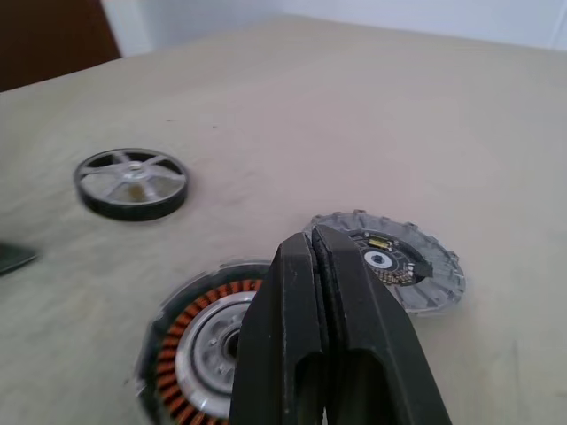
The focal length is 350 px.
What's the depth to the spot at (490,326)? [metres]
It's roughly 0.170 metres from the lens.
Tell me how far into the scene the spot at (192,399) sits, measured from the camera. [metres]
About 0.142 metres from the camera.
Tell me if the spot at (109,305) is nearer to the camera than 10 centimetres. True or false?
false
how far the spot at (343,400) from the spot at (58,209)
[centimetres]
It's about 28.7 centimetres.
